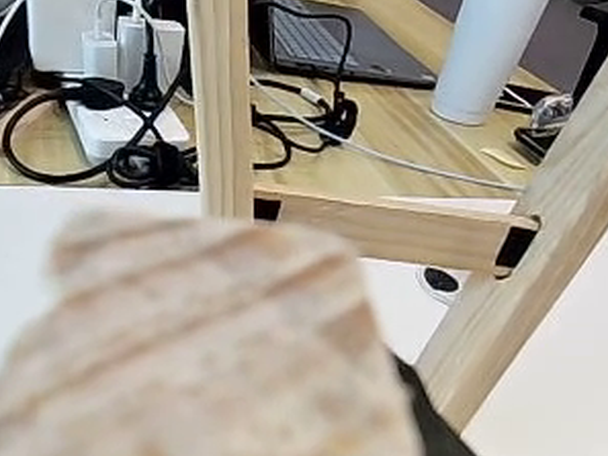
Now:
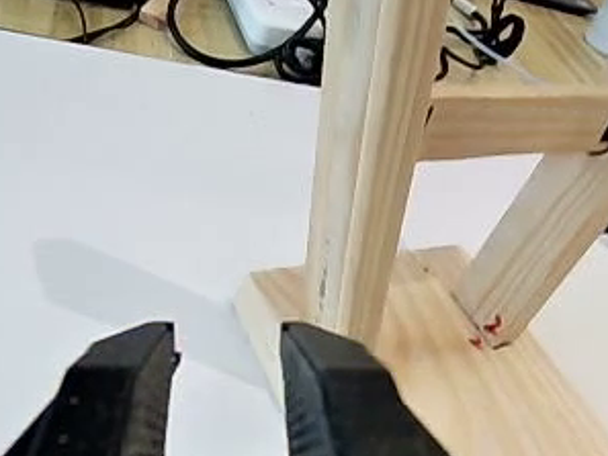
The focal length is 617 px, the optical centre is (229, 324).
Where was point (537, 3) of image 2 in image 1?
[381, 83]
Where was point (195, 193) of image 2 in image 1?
[9, 311]
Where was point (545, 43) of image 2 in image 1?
[390, 118]
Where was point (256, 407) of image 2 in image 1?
out of view
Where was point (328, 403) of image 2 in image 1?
on the gripper
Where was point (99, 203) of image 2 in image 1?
out of view
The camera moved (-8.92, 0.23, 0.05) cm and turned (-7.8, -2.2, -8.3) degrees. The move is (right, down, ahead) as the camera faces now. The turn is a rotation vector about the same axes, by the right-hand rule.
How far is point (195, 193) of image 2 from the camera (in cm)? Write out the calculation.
In image 1: (9, 311)
Lens distortion: small
Corrected for the turn = (9, 311) rotated by (7.8, 2.2, 8.3) degrees = (42, 197)
Disparity in x = 42 - 195 = -153 px
Pixels from centre = 42 - 229 = -187 px
Depth = (focal length * move right - pixels from centre * move ahead) / disparity = (617 * (-8.92) - (-187) * 0.05) / (-153) = (-5503.64 - (-9.35)) / (-153) = -5494.29 / (-153) = 35.9 cm
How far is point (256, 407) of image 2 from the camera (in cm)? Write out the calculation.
In image 1: out of view, so can't triangulate
Estimated depth ~ 27.8 cm
